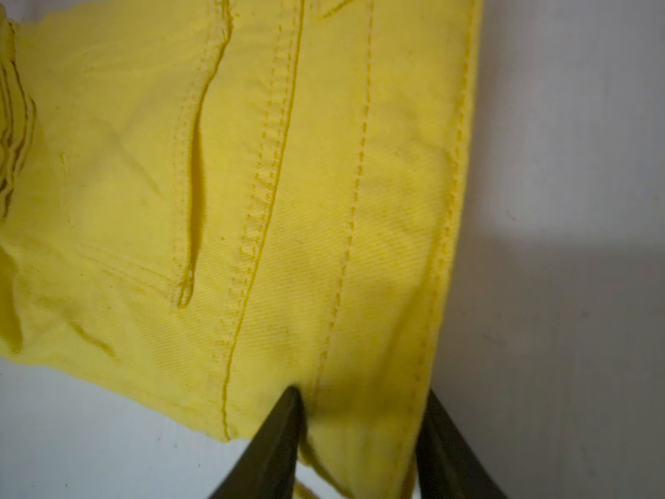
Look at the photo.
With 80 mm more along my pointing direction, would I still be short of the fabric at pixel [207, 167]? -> Nope.
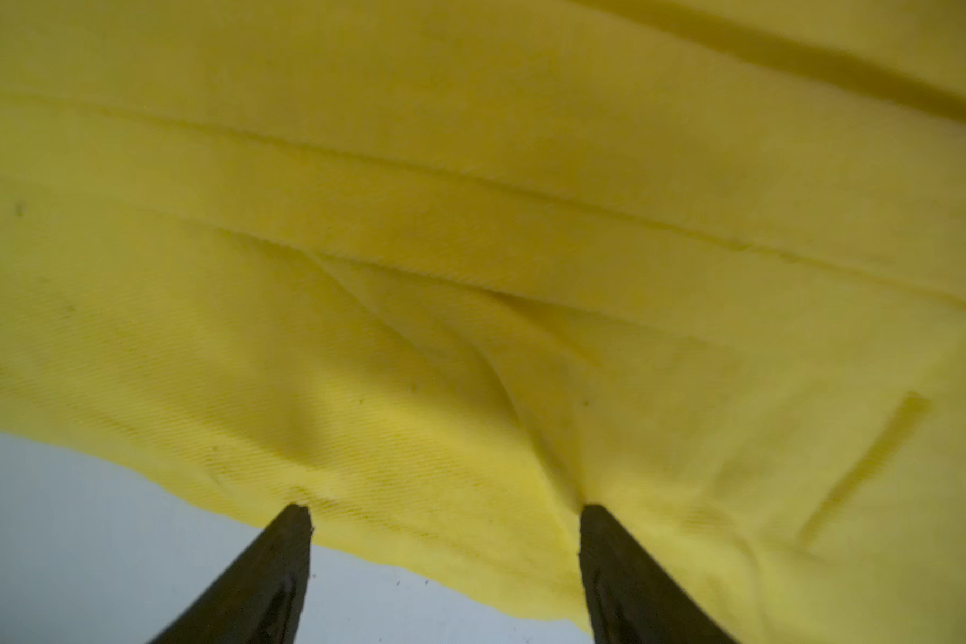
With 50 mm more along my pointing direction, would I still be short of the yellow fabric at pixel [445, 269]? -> Nope.
